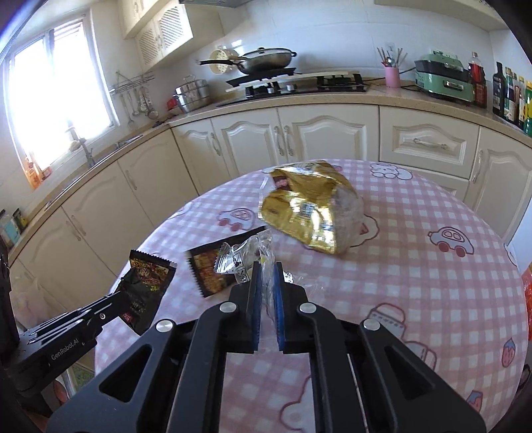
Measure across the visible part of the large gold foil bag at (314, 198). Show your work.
Actual size ≈ 9.4 cm
Opposite edges: (292, 237), (334, 167)
Size in the image = √((334 - 292)² + (237 - 167)²) = 82 px
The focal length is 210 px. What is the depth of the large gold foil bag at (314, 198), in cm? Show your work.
Depth = focal length · actual size / size in the image = 210 · 9.4 / 82 = 24.1 cm
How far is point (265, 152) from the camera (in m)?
0.94
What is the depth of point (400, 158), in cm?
61.6
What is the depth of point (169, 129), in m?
1.17
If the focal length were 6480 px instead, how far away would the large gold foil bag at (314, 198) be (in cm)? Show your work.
Depth = focal length · actual size / size in the image = 6480 · 9.4 / 82 = 742.8 cm
